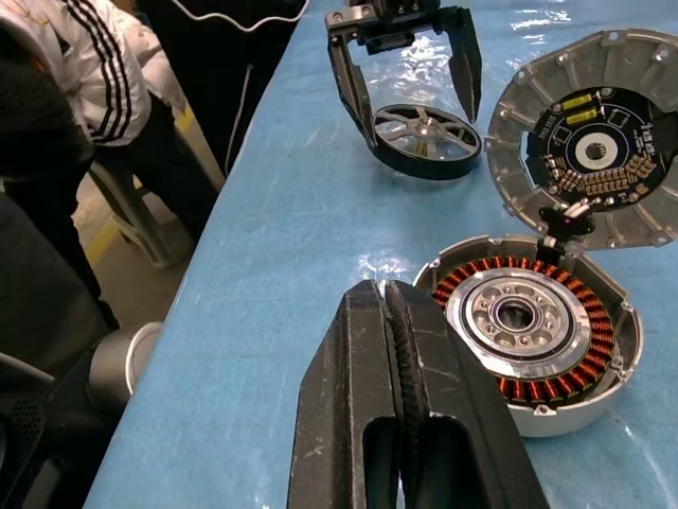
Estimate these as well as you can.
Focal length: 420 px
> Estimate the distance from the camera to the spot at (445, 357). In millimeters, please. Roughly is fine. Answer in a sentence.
The depth is 69 millimeters.
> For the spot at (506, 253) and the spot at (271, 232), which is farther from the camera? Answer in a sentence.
I'd go with the spot at (271, 232).
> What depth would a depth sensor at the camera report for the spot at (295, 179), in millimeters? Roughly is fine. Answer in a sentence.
The depth is 328 millimeters.
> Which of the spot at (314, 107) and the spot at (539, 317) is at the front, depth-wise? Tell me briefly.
The spot at (539, 317).
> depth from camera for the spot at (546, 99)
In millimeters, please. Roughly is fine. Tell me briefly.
169 millimeters, roughly.
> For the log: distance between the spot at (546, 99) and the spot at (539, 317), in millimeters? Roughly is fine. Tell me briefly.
Around 91 millimeters, point to point.
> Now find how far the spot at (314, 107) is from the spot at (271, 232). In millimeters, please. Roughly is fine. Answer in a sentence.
I'd say 176 millimeters.
